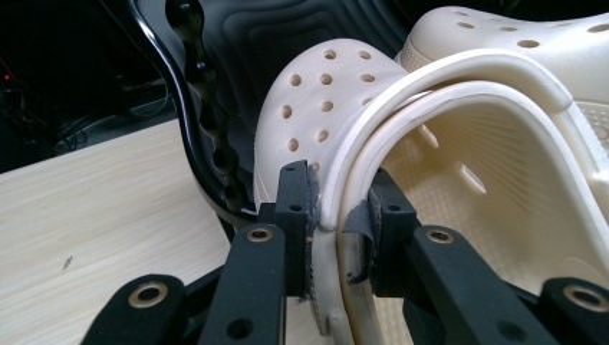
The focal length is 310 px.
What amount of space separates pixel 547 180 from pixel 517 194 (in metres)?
0.023

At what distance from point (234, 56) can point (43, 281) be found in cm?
28.8

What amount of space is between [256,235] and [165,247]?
29.3 centimetres

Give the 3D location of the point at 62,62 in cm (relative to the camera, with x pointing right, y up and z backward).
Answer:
(-115.3, 52.4, -147.7)

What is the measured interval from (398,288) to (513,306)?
0.030 m

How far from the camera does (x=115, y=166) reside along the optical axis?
43.3cm

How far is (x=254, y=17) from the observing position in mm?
314

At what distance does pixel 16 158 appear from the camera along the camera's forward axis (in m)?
1.202

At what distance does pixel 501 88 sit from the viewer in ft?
0.294

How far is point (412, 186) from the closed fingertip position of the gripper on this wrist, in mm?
90

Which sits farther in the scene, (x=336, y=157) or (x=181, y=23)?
(x=181, y=23)

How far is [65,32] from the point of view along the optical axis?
4.550ft

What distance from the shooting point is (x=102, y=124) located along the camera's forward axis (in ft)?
5.535

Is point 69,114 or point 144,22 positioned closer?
point 144,22

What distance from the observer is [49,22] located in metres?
1.356

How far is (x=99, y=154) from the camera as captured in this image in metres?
0.455

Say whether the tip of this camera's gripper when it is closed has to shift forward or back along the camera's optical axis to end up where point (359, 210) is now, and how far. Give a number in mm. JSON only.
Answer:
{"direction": "back", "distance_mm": 27}

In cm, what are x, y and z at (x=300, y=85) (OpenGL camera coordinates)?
(-0.1, 4.3, -15.6)

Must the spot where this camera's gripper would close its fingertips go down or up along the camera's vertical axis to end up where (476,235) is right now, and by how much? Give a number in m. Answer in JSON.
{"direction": "down", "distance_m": 0.026}

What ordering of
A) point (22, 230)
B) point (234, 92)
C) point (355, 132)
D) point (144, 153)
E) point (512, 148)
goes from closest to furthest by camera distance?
point (355, 132), point (512, 148), point (234, 92), point (22, 230), point (144, 153)

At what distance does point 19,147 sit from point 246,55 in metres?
1.389

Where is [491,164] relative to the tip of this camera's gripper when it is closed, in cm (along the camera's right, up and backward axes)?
(6.9, 1.0, -1.9)

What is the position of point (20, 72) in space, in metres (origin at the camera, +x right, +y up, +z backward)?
(-1.372, 0.483, -1.501)

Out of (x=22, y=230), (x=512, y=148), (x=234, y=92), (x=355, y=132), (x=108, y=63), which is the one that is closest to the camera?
(x=355, y=132)

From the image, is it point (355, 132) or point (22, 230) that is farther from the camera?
point (22, 230)

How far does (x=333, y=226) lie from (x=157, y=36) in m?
0.279

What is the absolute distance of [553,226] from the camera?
110 millimetres
